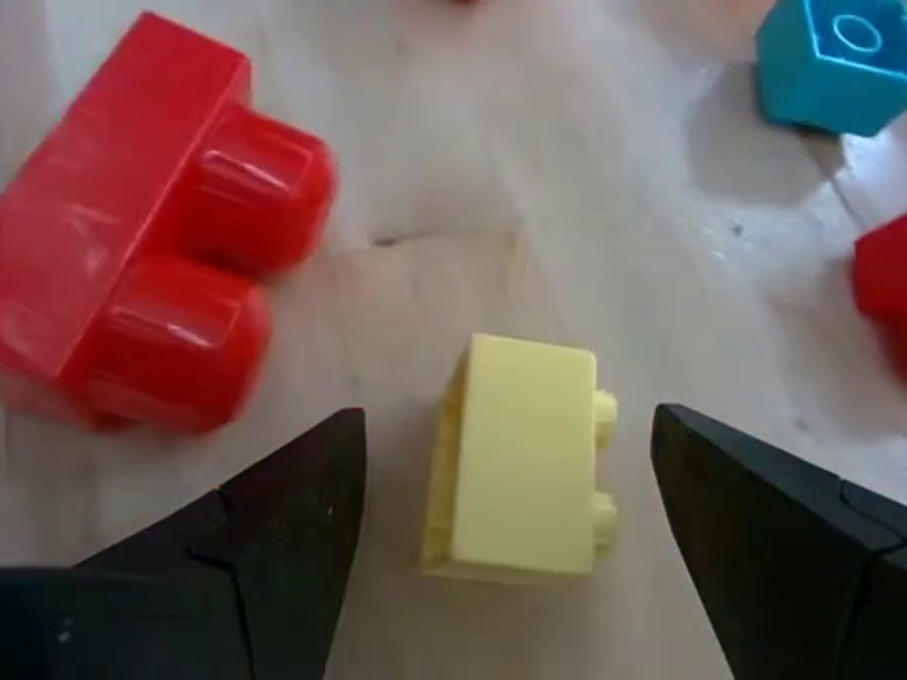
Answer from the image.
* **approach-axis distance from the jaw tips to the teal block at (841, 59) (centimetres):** 7.3
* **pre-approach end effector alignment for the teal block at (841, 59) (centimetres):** 8.4 right and 6.7 up
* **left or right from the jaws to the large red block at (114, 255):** left
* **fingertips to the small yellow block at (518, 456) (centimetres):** 2.5
